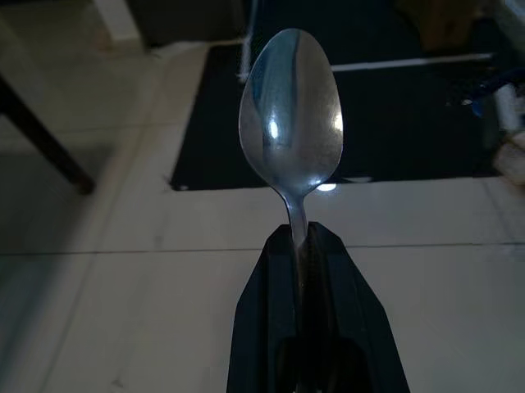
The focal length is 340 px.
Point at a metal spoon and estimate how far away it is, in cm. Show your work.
Pixel: (291, 123)
Opposite edges: (254, 168), (338, 160)
Apparent size = sqrt((338 - 254)^2 + (168 - 160)^2) = 84 px
Physical size ≈ 3.1 cm
Distance = focal length * physical size / apparent size = 340 * 3.1 / 84 = 12.5 cm
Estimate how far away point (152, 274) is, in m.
0.870
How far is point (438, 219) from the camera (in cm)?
86.1
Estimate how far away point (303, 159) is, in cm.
11.8
